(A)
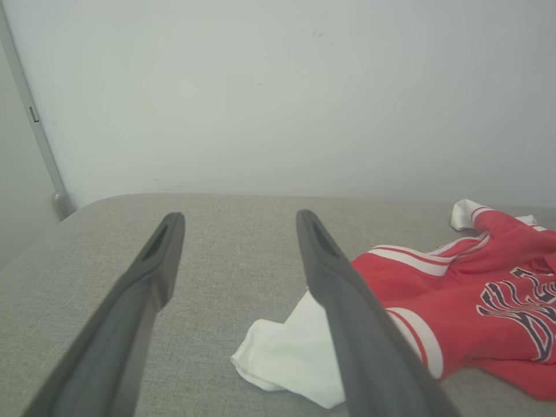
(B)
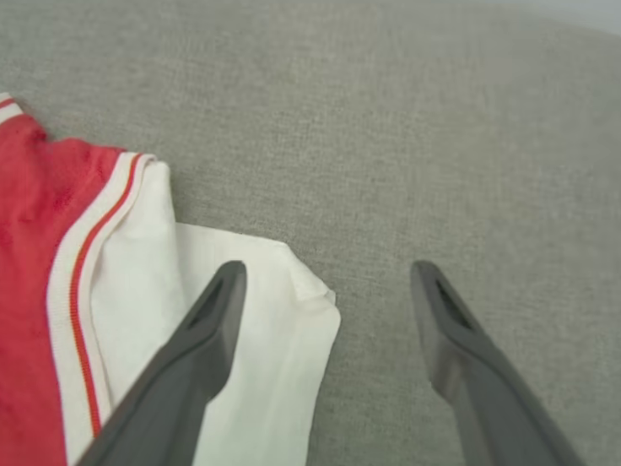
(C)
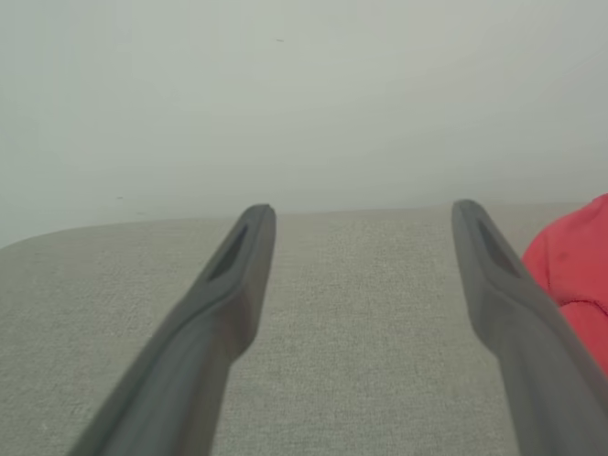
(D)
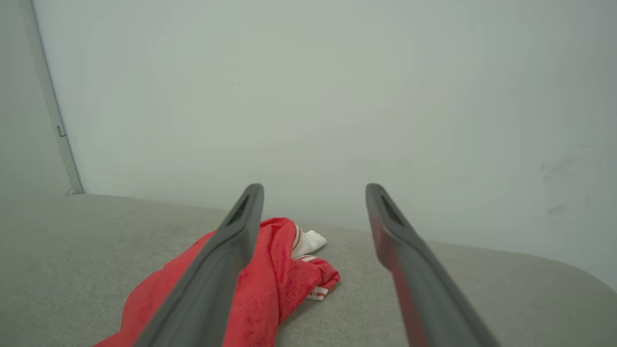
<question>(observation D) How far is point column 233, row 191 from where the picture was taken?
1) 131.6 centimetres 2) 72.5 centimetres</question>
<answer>2) 72.5 centimetres</answer>
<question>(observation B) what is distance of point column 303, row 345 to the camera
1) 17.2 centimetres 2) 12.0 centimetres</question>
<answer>1) 17.2 centimetres</answer>
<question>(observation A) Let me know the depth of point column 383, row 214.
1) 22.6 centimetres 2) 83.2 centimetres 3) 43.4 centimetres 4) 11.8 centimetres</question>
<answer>3) 43.4 centimetres</answer>
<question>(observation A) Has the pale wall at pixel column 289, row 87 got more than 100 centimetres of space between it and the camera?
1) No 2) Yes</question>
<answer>1) No</answer>
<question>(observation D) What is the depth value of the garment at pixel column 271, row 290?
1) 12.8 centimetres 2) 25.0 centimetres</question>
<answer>2) 25.0 centimetres</answer>
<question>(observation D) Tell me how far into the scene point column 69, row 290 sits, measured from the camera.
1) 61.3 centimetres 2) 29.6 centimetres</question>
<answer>2) 29.6 centimetres</answer>
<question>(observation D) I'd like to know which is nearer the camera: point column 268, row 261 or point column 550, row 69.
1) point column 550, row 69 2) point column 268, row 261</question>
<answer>2) point column 268, row 261</answer>
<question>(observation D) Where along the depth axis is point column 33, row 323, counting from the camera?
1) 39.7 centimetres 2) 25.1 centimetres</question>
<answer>2) 25.1 centimetres</answer>
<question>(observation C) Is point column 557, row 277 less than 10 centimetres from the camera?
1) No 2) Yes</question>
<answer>1) No</answer>
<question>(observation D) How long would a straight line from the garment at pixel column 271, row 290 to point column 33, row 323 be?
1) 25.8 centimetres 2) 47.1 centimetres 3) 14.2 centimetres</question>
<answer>1) 25.8 centimetres</answer>
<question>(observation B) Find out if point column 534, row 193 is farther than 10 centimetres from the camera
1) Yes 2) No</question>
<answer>1) Yes</answer>
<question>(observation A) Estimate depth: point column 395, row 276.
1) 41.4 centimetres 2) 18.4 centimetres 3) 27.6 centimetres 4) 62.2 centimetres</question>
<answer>3) 27.6 centimetres</answer>
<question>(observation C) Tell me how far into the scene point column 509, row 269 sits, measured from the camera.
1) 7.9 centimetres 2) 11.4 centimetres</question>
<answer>1) 7.9 centimetres</answer>
